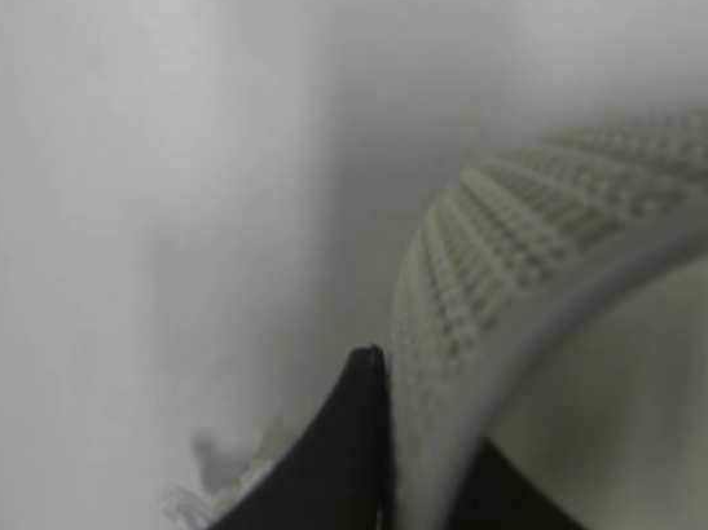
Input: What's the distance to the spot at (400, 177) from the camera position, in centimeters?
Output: It's roughly 17.9 centimeters from the lens.
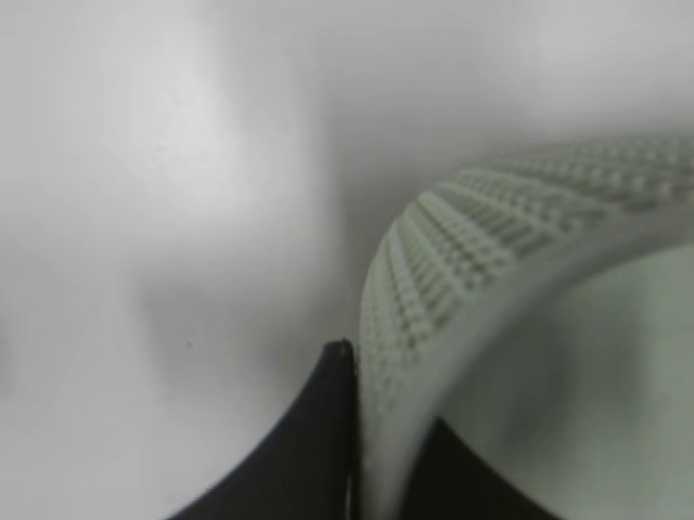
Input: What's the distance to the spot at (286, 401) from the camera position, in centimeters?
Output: It's roughly 17.6 centimeters from the lens.
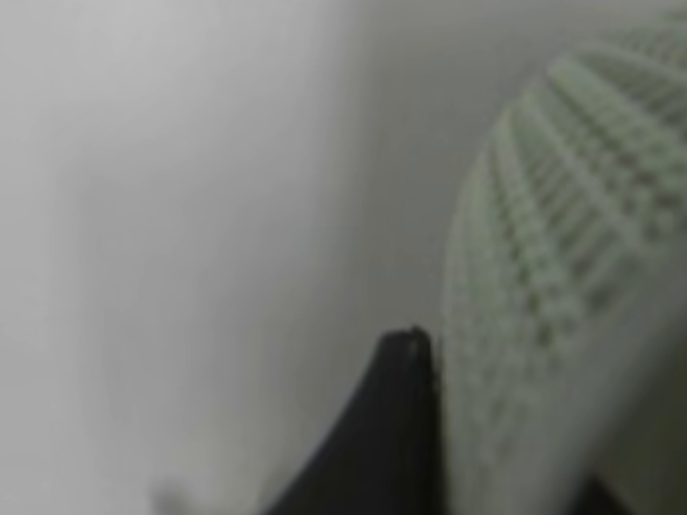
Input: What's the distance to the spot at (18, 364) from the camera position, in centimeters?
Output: It's roughly 19.9 centimeters from the lens.
